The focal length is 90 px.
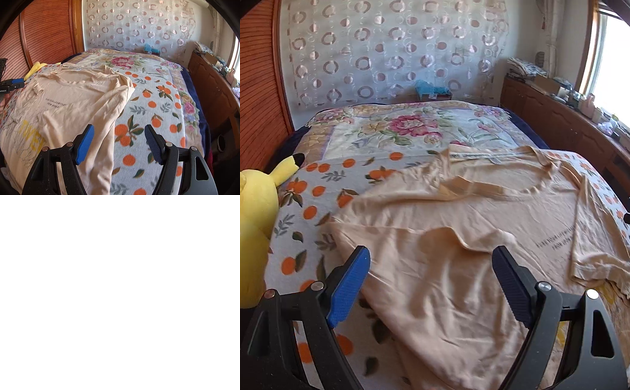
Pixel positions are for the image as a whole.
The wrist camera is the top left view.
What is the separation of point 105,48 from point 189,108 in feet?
6.528

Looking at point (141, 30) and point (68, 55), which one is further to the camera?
point (141, 30)

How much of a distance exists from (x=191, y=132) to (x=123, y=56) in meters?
1.115

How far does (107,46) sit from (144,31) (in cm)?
84.7

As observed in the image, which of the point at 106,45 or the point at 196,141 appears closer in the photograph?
the point at 196,141

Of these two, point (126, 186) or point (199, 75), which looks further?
point (199, 75)

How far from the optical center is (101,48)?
1.865 metres

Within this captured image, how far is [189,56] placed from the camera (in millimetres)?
1374

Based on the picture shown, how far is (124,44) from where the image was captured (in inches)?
66.75

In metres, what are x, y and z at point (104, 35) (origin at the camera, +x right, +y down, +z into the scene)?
(-0.329, -1.474, 1.622)

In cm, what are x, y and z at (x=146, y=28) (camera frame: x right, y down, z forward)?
(50.7, -145.9, 133.6)

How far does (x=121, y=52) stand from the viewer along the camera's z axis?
4.045ft

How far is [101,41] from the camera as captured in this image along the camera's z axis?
5.685 ft

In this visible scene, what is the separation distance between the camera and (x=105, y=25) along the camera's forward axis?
4.740 feet

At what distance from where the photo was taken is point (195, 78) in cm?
123.5

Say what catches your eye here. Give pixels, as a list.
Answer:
- orange-print blanket (157, 105)

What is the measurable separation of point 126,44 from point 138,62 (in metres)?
0.985

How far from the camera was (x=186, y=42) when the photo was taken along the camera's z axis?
1.190 metres
